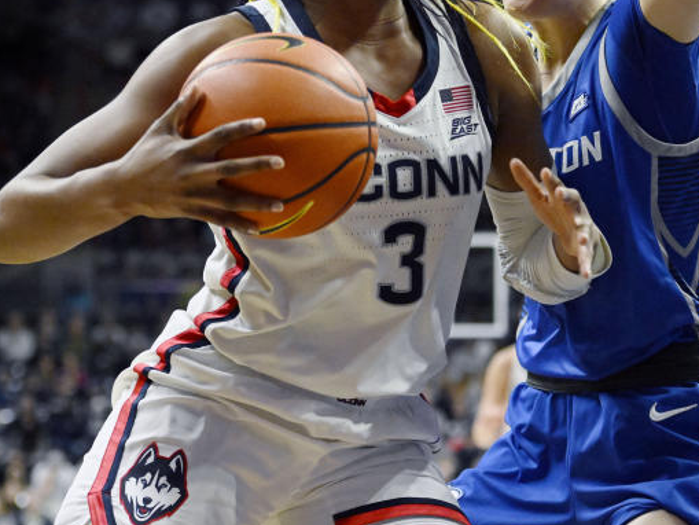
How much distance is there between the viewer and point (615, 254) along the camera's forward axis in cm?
295

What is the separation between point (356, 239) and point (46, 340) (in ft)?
50.9

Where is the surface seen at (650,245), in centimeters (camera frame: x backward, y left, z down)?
(-294, -63, -4)

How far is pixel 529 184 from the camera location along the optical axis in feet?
8.81

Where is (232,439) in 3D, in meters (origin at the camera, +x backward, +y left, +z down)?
(-2.57, 0.21, 0.32)

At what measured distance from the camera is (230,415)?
8.47 feet

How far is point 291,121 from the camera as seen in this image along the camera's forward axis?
7.37ft

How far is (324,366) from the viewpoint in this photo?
2595 millimetres

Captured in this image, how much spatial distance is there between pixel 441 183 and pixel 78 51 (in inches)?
831

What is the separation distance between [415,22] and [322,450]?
88 centimetres

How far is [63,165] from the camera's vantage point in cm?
235

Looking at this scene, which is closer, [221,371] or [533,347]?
[221,371]

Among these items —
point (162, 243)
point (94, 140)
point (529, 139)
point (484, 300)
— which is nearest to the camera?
point (94, 140)

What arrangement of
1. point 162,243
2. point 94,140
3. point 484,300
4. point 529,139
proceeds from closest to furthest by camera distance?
point 94,140 → point 529,139 → point 484,300 → point 162,243

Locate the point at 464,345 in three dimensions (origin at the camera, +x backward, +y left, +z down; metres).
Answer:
(-17.10, -1.40, 1.01)

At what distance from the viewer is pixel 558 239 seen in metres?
2.77

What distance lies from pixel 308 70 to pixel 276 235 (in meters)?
0.28

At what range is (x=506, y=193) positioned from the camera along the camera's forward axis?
115 inches

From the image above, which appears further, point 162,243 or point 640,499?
point 162,243

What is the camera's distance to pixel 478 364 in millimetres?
16417

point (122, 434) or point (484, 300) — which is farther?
point (484, 300)

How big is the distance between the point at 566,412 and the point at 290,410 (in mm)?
763

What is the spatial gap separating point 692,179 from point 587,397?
1.71 feet
